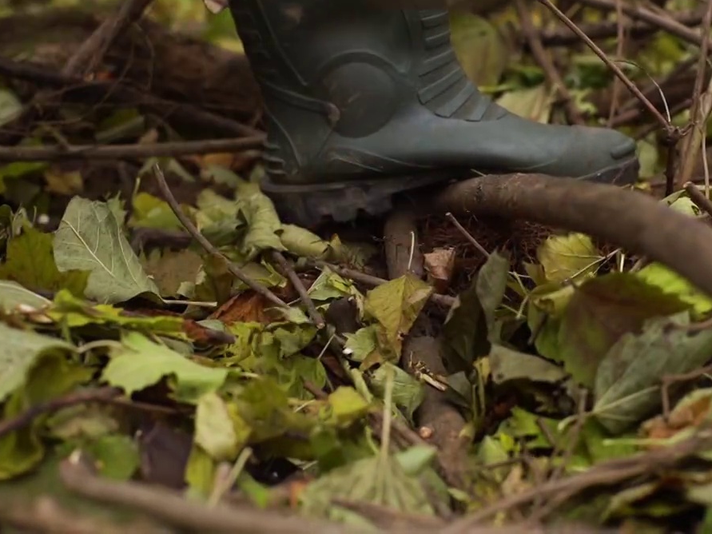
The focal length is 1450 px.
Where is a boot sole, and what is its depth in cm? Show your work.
Pixel: (384, 194)
Edges: (277, 203), (636, 169)
Size in the image = sqrt((636 - 277)**2 + (203 - 169)**2) = 361 px
True size ~ 32.2 cm
Depth = focal length * true size / size in the image = 1450 * 32.2 / 361 = 129.3 cm
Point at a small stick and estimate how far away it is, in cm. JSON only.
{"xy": [48, 409], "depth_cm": 91.5}
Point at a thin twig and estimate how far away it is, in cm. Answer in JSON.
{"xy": [630, 464], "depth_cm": 90.4}
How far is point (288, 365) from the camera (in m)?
1.081
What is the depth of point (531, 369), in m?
1.012
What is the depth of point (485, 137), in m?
1.266
